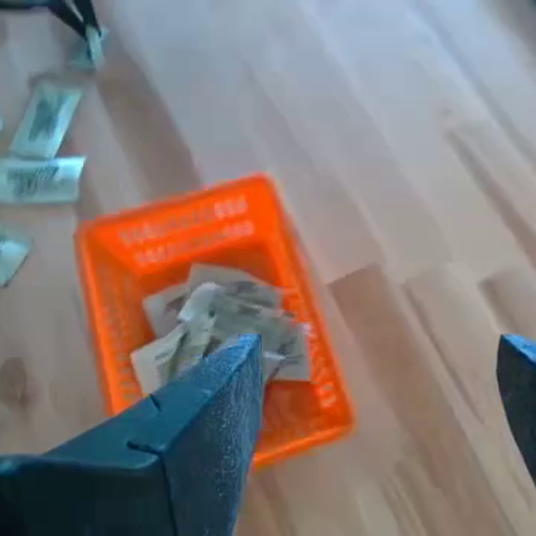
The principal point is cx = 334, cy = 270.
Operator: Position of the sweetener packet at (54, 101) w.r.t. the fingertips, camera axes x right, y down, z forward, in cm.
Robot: (-22.3, -14.3, 24.8)
